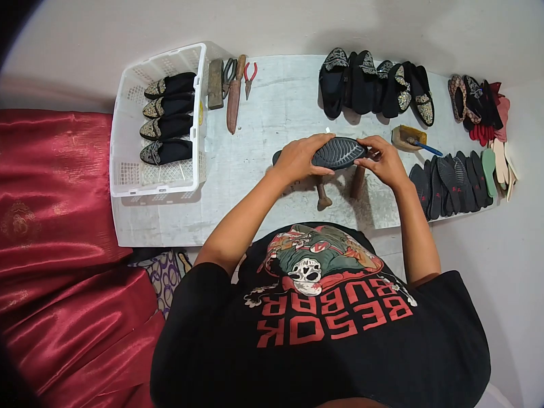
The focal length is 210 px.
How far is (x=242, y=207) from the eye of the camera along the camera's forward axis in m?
0.436

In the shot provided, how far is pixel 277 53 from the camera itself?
24.51 inches

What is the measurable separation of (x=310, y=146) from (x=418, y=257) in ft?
1.147

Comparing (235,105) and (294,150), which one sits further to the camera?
(235,105)

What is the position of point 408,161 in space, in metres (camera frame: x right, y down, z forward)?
(0.511, -0.161, 0.661)

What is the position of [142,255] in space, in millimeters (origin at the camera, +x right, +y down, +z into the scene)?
(-748, 286, 1001)

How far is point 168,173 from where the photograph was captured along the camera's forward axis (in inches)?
27.01

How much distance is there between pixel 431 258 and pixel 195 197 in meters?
0.715

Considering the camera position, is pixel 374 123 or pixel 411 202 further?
pixel 374 123

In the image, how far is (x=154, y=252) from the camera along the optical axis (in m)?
1.112

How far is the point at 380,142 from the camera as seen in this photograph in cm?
42.3

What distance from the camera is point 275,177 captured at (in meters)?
0.468

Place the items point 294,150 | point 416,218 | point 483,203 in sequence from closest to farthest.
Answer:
point 416,218 → point 294,150 → point 483,203

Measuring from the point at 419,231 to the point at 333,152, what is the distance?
0.917 feet

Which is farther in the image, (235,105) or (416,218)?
(235,105)

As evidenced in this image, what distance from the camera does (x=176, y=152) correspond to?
2.199 feet

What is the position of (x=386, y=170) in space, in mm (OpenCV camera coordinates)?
(254, -75, 415)

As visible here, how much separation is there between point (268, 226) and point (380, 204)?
0.408 m

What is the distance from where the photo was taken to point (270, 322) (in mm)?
200

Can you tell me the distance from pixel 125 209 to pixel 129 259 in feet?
1.417

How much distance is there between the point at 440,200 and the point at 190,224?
3.173ft

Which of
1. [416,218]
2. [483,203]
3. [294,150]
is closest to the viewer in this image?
[416,218]

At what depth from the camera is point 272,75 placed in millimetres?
653
